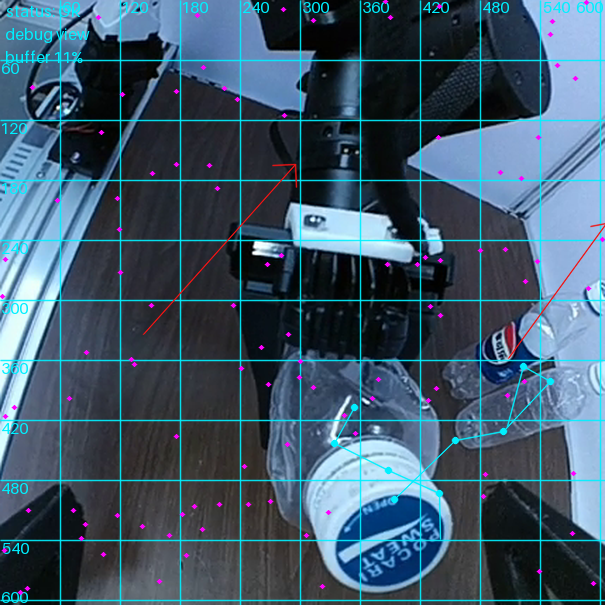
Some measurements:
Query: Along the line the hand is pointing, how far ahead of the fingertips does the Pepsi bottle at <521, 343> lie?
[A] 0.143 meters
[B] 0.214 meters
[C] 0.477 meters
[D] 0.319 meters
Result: D
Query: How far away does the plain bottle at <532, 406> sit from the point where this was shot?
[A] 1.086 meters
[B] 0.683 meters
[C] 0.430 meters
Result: C
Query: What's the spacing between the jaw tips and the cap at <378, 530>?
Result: 0.020 meters.
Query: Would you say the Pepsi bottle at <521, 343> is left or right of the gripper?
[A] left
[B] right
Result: B
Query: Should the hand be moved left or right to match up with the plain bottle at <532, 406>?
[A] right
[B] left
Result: A
